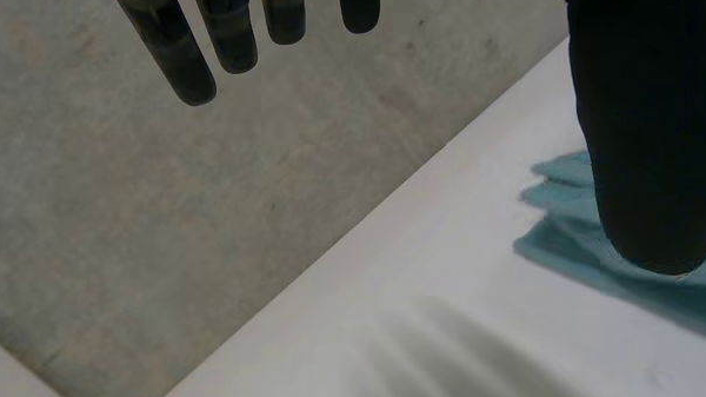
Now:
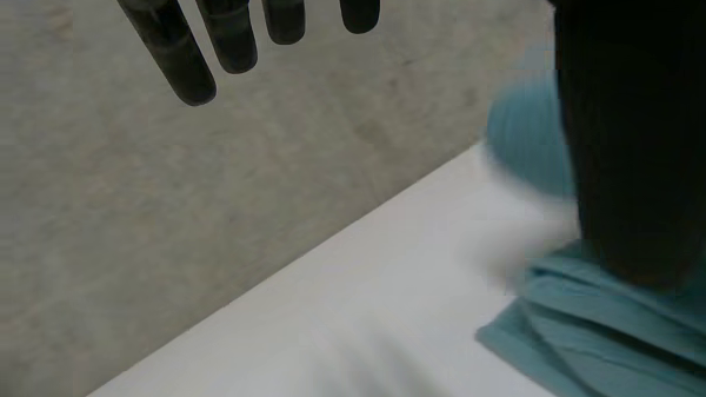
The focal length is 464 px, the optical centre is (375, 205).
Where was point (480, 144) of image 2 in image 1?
[507, 92]
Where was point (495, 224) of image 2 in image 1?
[540, 154]
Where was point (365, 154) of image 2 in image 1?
[394, 121]
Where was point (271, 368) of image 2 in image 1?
[335, 333]
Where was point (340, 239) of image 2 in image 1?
[383, 208]
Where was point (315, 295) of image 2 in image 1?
[368, 261]
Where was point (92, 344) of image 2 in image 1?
[161, 346]
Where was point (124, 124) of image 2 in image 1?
[156, 127]
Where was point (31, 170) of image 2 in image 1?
[78, 185]
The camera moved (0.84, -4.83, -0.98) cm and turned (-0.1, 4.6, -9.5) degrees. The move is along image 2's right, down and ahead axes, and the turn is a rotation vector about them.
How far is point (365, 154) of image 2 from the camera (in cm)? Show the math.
In image 1: (394, 121)
Lens distortion: small
Without the rotation = (394, 121) rotated by (0.1, -4.6, 9.5) degrees = (371, 121)
Parallax in y = 121 - 154 = -33 px
Pixels from centre = 121 - 205 = -84 px
Depth = (focal length * move down - pixels from centre * move ahead) / parallax = (464 * (-4.83) - (-84) * (-0.98)) / (-33) = (-2241.12 - 82.32) / (-33) = -2323.44 / (-33) = 70.4 cm
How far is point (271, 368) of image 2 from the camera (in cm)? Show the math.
In image 1: (335, 333)
Lens distortion: small
Without the rotation = (335, 333) rotated by (0.1, -4.6, 9.5) degrees = (276, 322)
Parallax in y = 322 - 368 = -46 px
Pixels from centre = 322 - 205 = 117 px
Depth = (focal length * move down - pixels from centre * move ahead) / parallax = (464 * (-4.83) - 117 * (-0.98)) / (-46) = (-2241.12 - (-114.66)) / (-46) = -2126.46 / (-46) = 46.2 cm
